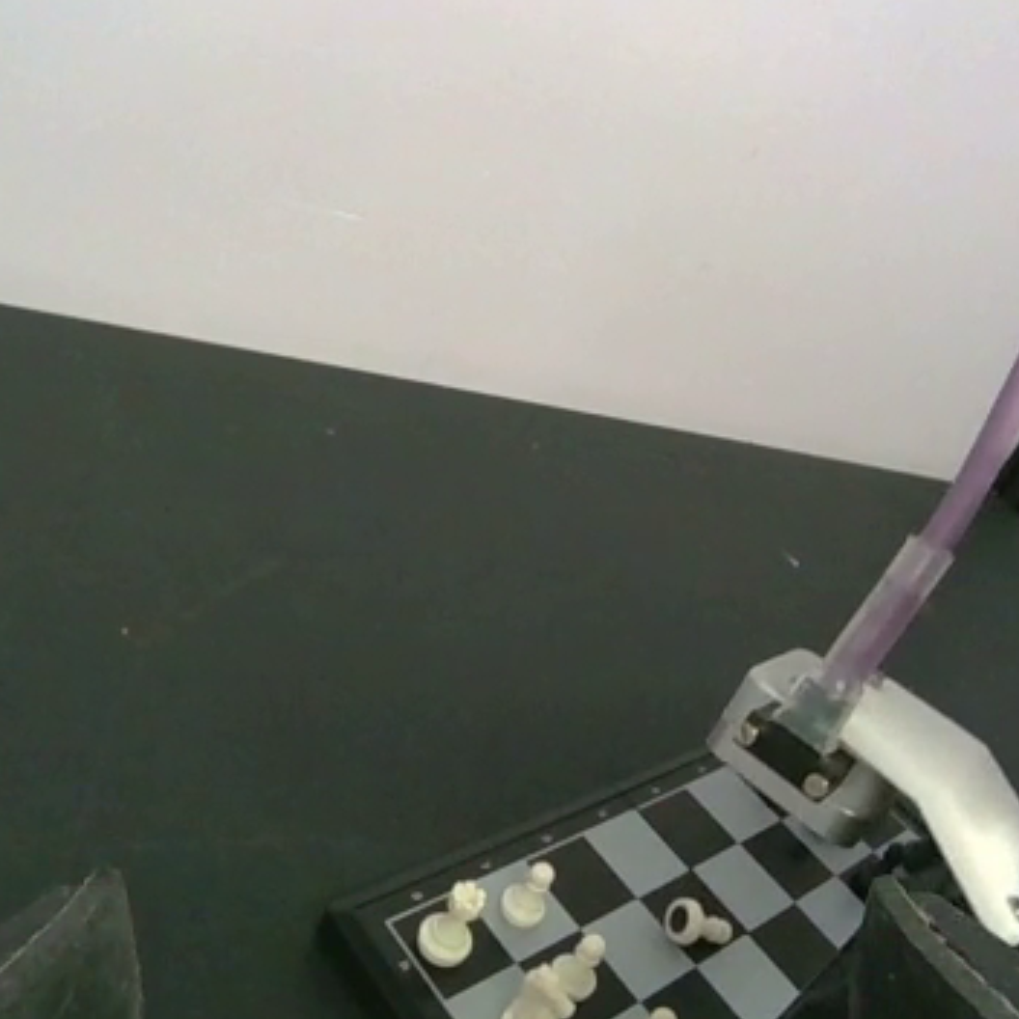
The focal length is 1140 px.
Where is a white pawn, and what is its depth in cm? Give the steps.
Position in the image: (447, 936)
Edges: (427, 960), (481, 896)
Size in pixels = √((481 − 427)² + (960 − 896)²) = 84 px
Physical size ≈ 2.6 cm
Depth = focal length × physical size ÷ size in pixels = 1140 × 2.6 ÷ 84 = 35.3 cm
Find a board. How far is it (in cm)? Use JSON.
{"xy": [684, 829], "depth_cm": 45.7}
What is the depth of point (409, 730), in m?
0.467
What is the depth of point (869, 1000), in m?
0.093
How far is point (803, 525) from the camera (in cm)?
75.8
